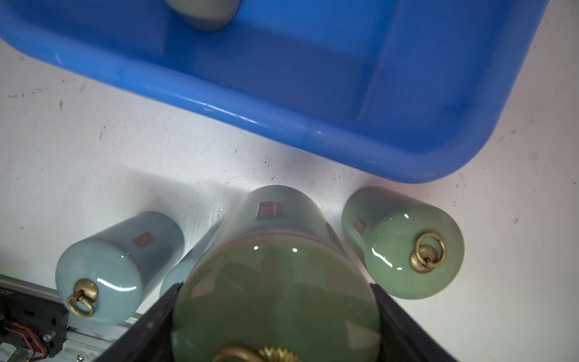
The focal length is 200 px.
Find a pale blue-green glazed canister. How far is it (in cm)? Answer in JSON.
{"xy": [111, 268], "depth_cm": 17.5}
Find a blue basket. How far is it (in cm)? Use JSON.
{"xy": [374, 83], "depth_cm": 22.8}
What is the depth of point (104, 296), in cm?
17.4
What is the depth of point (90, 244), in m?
0.18
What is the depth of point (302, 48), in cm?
22.9
